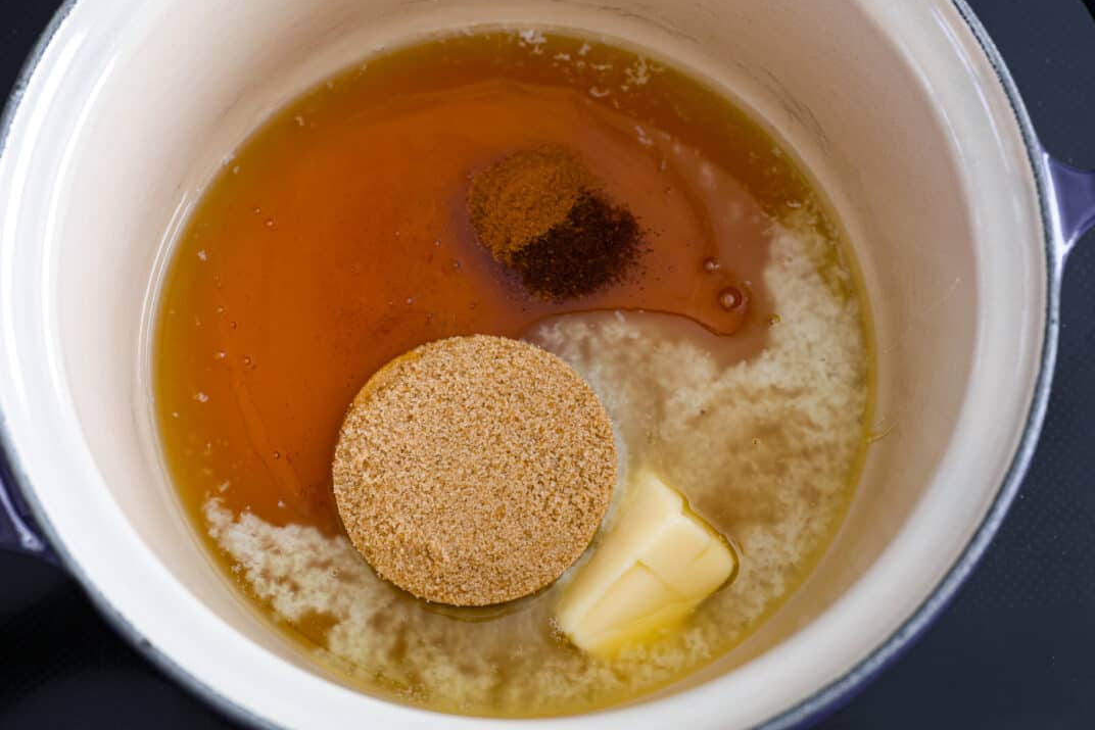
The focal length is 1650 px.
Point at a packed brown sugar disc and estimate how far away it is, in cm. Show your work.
Pixel: (475, 471)
Opposite edges: (340, 515), (607, 424)
Span in the image = √((607 − 340)² + (515 − 424)²) = 282 px
Real span ≈ 7.1 cm
Depth = focal length × real span ÷ span in the image = 1650 × 7.1 ÷ 282 = 41.5 cm
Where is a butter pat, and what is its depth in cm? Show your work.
Pixel: (644, 572)
Opposite edges: (574, 642), (698, 517)
Span in the image = √((698 − 574)² + (642 − 517)²) = 176 px
Real span ≈ 4.3 cm
Depth = focal length × real span ÷ span in the image = 1650 × 4.3 ÷ 176 = 40.3 cm
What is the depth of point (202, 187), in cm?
45.3
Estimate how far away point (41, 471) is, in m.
0.351
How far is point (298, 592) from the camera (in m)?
0.419
